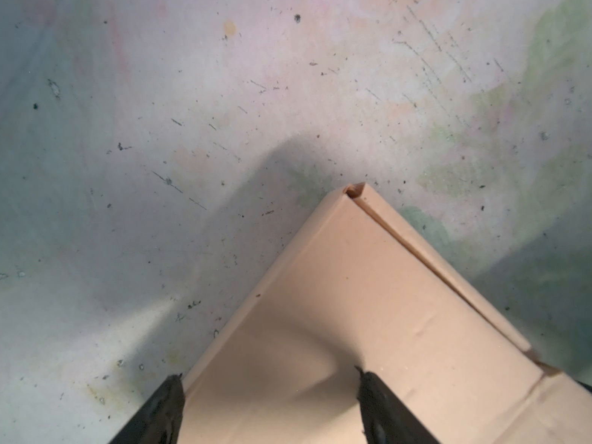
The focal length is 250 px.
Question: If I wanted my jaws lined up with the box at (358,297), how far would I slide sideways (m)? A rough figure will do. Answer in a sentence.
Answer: The sideways correction needed to align the end effector with the box at (358,297) is 0.03 m right.

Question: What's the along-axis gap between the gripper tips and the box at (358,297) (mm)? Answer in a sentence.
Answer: The approach depth from the fingertips to the box at (358,297) is about 11 mm.

